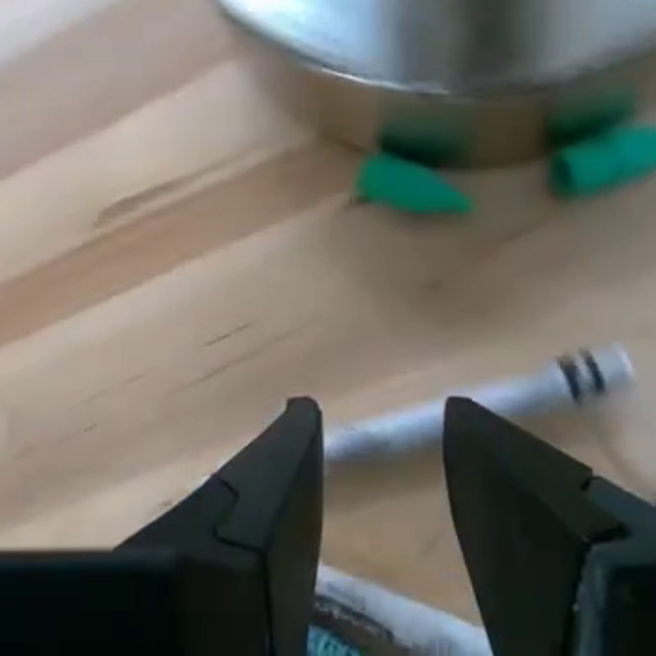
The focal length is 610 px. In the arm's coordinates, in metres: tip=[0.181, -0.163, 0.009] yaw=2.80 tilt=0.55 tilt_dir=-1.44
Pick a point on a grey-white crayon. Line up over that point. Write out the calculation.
Grey-white crayon: pixel (536, 390)
Where the gripper would land: (412, 417)
Error right in the image ≈ 0.026 m
Error up in the image ≈ 0.006 m
Image right, in the arm's axes = (cos(yaw), sin(yaw)) = (cos(2.80), sin(2.80)) = (-0.942, 0.335)
Image up, in the arm's axes = (-sin(yaw), cos(yaw)) = (-0.335, -0.942)
Move = error right * image right + error up * image up = 0.026 * (-0.942, 0.335) + 0.006 * (-0.335, -0.942) = (-0.027, 0.003) m
Goal = tip + move = (0.181, -0.163) + (-0.027, 0.003) = (0.154, -0.160) m
Length of the move = sqrt((-0.027)^2 + 0.003^2) = 0.027 m
Lined up before the move (within 0.02 m)? 0.027 >= 0.02, so no
